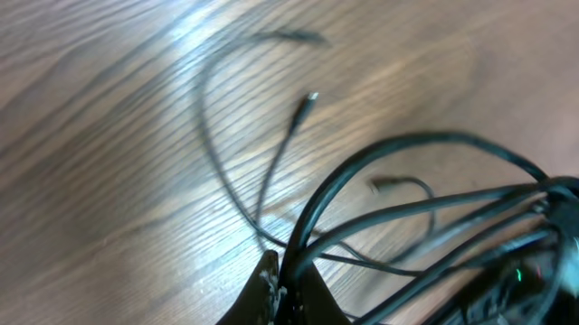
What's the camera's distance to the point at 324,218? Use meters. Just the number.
0.302
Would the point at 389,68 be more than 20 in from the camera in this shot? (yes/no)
no
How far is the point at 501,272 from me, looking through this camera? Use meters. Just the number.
0.432
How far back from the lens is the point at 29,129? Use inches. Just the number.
7.4
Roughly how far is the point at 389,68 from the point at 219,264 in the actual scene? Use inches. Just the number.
9.7
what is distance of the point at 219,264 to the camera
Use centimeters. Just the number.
26.9
